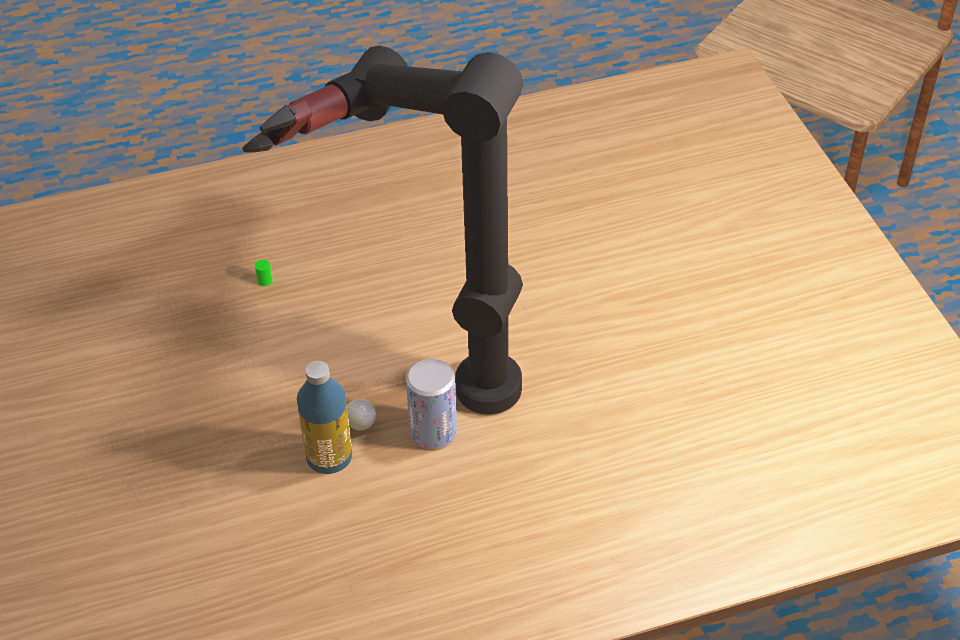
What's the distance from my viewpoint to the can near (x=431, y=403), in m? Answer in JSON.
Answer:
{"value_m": 1.99}
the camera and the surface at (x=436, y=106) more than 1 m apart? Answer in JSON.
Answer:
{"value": true}
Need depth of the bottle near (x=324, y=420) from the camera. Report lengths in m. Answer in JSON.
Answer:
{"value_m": 1.96}
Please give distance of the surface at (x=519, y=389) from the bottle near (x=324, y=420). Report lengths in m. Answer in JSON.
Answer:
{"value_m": 0.30}
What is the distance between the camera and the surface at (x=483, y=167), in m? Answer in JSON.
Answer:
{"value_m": 1.79}
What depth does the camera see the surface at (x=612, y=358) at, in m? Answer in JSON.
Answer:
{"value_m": 2.18}
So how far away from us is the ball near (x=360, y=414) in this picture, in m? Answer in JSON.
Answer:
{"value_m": 2.06}
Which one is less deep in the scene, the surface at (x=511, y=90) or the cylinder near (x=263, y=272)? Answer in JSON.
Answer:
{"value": "surface at (x=511, y=90)"}
